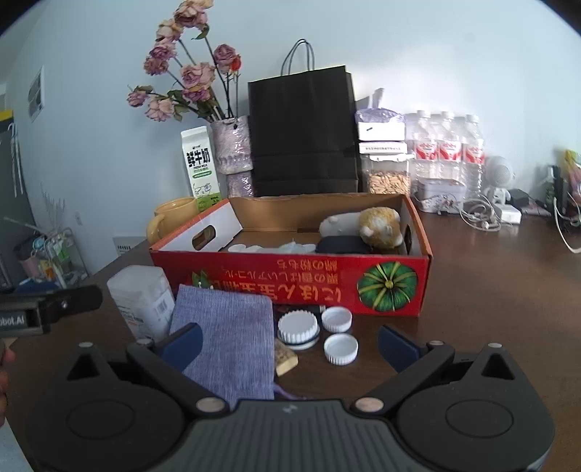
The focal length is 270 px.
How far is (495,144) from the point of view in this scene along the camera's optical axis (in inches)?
19.36

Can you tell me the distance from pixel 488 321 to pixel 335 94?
516mm

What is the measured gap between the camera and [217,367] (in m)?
0.196

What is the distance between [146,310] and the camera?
218 mm

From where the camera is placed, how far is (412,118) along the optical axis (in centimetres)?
54.0

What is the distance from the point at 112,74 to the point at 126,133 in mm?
312

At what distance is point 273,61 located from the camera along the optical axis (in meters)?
0.581

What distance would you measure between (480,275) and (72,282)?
211.5 cm

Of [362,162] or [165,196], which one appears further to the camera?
[165,196]

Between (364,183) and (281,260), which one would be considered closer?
(281,260)

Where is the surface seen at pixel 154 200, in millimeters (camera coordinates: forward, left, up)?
(979, 557, 252)

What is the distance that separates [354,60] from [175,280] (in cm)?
64.1

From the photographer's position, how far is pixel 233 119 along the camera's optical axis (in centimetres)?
59.3

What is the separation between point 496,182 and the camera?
495 millimetres

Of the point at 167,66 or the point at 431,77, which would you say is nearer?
the point at 431,77

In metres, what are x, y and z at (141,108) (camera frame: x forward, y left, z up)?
(0.795, 0.574, 0.588)

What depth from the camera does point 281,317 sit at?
0.278m
